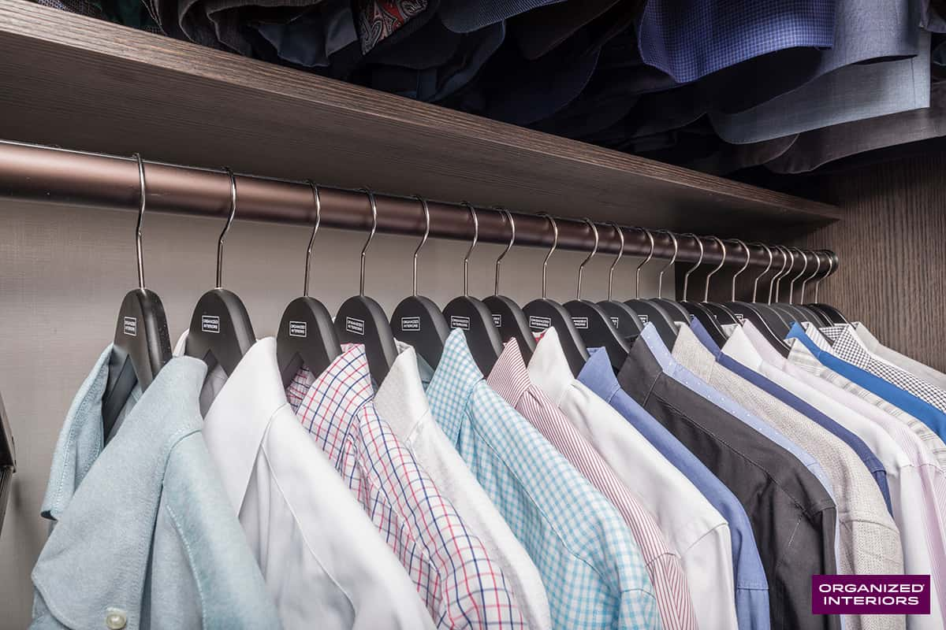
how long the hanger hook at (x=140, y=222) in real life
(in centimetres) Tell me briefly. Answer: I make the hanger hook at (x=140, y=222) about 8.7 cm.
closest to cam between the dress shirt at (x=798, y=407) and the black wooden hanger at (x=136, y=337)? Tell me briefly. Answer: Closer: the black wooden hanger
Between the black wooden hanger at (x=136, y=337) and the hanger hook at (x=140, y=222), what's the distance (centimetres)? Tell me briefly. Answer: Straight line: 8.2 cm.
